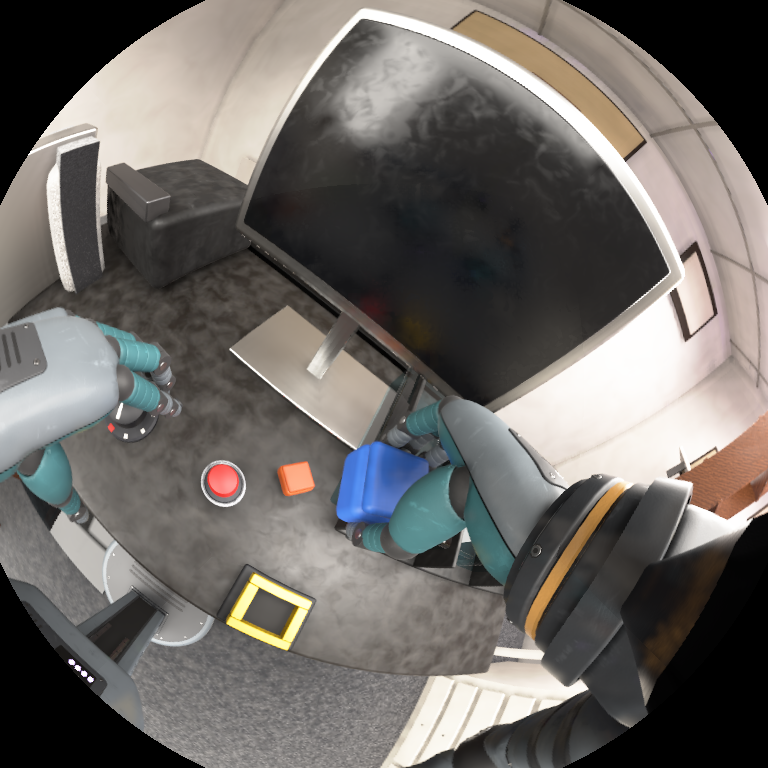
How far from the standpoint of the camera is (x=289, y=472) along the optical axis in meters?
0.398

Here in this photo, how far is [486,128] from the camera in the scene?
16.9cm

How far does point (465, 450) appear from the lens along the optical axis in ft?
0.318

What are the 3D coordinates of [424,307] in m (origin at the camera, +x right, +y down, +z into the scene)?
(0.059, -0.111, 0.355)

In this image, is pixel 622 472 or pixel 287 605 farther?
pixel 622 472

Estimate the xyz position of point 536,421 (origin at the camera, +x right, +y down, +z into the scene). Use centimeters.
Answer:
(147.1, 36.2, 214.3)

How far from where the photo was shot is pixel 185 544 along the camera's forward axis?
0.262 m

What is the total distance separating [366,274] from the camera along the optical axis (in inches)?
13.85

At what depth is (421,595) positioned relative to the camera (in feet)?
1.404

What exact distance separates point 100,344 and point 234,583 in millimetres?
410

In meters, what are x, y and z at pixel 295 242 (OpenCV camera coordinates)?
(-0.142, -0.227, 0.350)

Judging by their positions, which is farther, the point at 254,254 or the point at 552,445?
the point at 552,445

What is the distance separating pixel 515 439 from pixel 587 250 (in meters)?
0.299

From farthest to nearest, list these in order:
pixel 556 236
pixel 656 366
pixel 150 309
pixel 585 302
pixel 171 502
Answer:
pixel 656 366, pixel 150 309, pixel 171 502, pixel 585 302, pixel 556 236

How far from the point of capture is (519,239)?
24.7cm

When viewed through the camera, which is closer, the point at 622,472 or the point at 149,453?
the point at 149,453

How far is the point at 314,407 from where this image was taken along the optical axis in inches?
20.65

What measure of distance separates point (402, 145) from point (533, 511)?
1.198 ft

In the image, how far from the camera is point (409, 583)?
17.07 inches

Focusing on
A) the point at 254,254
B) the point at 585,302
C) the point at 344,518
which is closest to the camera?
the point at 344,518

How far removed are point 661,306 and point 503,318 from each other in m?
2.110

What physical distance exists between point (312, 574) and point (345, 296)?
0.485 m

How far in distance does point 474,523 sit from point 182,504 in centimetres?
44.9
